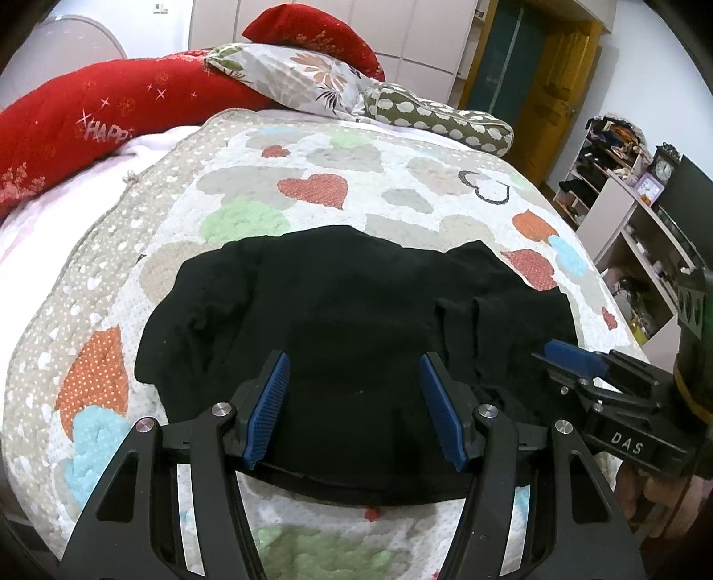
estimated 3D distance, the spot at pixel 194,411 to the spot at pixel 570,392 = 0.205 m.
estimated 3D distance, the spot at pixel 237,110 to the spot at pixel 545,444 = 0.702 m.
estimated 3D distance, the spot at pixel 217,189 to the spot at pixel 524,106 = 3.417 m.
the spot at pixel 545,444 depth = 0.059 m.
